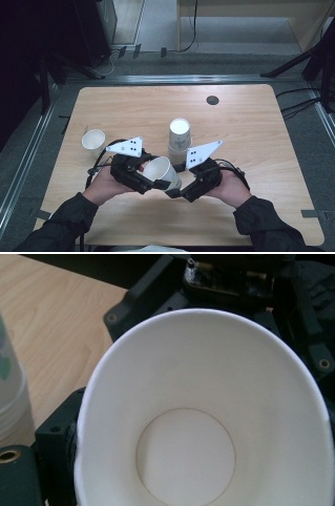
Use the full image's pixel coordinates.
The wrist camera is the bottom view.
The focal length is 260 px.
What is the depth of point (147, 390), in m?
0.105
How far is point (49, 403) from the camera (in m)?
0.281
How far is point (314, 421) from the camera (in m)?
0.078
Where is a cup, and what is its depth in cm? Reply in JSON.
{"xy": [199, 433], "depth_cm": 13.1}
